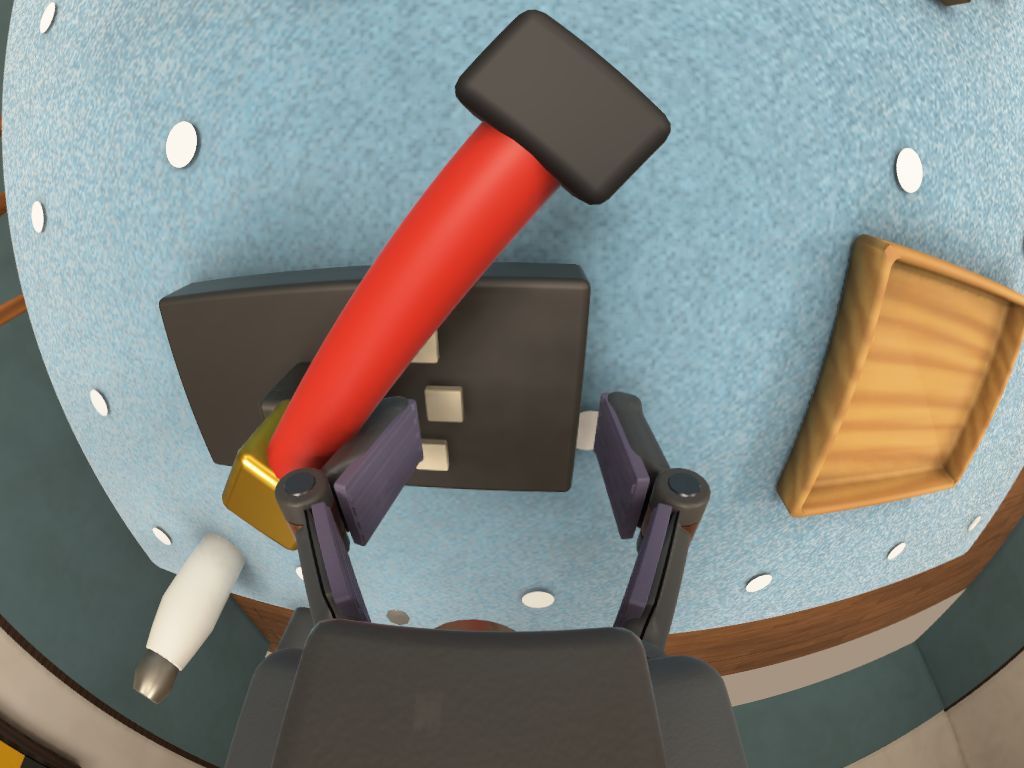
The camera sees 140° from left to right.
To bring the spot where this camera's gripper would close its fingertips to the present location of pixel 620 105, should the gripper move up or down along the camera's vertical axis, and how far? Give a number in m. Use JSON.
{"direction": "up", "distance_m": 0.068}

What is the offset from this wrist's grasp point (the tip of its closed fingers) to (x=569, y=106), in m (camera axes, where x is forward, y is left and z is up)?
(-0.072, -0.015, 0.068)

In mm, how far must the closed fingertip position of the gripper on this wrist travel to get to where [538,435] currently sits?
57

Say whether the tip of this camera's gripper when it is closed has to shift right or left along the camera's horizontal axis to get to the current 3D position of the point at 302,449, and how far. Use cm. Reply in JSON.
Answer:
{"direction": "left", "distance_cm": 5.4}

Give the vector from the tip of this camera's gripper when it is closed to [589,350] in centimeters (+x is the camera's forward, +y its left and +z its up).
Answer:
(6.9, -4.3, 3.4)

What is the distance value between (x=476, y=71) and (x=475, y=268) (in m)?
0.041

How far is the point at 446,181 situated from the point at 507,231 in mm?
16

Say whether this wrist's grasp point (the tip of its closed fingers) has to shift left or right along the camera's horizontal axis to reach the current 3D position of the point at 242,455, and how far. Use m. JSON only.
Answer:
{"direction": "left", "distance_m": 0.079}

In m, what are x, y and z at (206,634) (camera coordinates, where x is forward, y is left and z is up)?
(0.241, 0.258, -0.211)

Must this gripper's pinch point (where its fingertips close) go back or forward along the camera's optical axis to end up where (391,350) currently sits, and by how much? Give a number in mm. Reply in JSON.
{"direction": "back", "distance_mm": 43}

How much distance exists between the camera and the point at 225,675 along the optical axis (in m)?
1.592

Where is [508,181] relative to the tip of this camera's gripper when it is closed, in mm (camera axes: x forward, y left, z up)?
(-62, -4, 56)

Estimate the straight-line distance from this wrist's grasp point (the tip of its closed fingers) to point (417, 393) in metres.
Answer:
0.061

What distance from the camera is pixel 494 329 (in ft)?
0.543

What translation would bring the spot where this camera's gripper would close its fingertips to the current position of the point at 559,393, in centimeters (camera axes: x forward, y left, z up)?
(4.3, -2.5, 1.4)

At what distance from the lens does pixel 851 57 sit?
115 millimetres

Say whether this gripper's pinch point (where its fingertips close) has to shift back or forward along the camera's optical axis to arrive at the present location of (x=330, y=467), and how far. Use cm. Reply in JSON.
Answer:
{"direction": "back", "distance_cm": 3.3}

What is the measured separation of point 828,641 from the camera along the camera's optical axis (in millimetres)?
2016

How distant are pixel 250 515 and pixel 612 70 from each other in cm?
16.2

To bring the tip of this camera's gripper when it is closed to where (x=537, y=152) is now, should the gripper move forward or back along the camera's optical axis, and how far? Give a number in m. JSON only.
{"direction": "back", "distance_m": 0.066}
